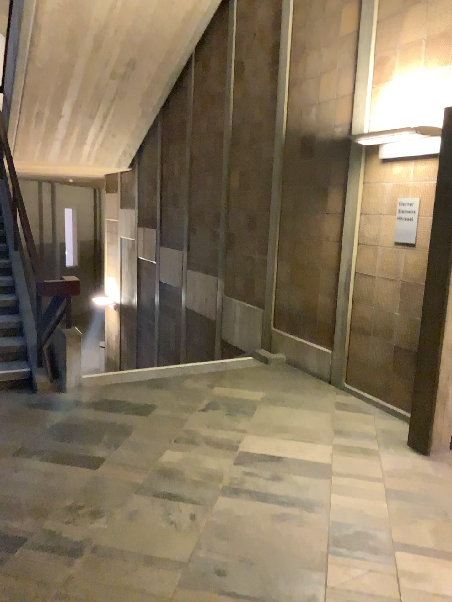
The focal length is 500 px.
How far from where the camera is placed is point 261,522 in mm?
2516

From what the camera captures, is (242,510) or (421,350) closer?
(242,510)

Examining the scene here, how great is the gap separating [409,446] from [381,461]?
308 millimetres

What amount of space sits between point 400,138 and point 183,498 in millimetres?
2967

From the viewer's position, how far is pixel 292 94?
4.92 m

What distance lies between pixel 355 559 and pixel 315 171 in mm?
3459

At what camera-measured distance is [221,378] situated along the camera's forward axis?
4.64 metres

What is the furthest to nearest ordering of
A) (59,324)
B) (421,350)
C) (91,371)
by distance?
(91,371), (59,324), (421,350)

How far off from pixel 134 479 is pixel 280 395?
1.75 meters

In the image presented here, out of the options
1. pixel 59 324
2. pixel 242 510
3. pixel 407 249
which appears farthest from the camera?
pixel 59 324

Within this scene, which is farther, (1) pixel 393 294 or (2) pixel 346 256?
(2) pixel 346 256

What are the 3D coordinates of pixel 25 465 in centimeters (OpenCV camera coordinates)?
(-118, 101, 296)

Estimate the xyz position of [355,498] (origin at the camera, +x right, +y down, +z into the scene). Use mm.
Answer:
(719, 1127, 2764)

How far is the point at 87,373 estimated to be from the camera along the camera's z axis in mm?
4660

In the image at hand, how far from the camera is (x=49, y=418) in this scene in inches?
142

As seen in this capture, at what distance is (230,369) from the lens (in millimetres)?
4938

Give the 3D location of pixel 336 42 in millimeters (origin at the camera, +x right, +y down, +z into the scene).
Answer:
(984, -2225, 4418)

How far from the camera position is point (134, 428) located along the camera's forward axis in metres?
3.51

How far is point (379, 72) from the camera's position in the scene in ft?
13.1

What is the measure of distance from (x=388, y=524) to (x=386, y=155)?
269 centimetres

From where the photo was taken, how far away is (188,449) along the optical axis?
325 cm

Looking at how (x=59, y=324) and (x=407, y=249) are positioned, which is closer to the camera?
(x=407, y=249)

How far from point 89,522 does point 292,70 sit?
4324 mm
